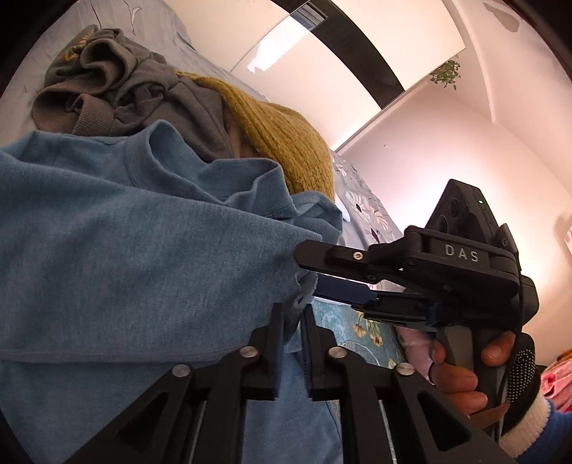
Q: I need the actual distance from point (389, 188) to point (290, 94), not the on-screen one.
A: Estimated: 114.1 cm.
Q: I need the actual distance from point (190, 325) to point (329, 123), not the on-screen one.
A: Estimated: 159.6 cm.
Q: I need the actual distance from point (321, 372) to point (258, 380), not the on-screen one.
A: Estimated: 2.4 cm.
Q: What depth would a depth sensor at the camera report for point (169, 271)?
A: The camera is 10.3 cm from point (169, 271).
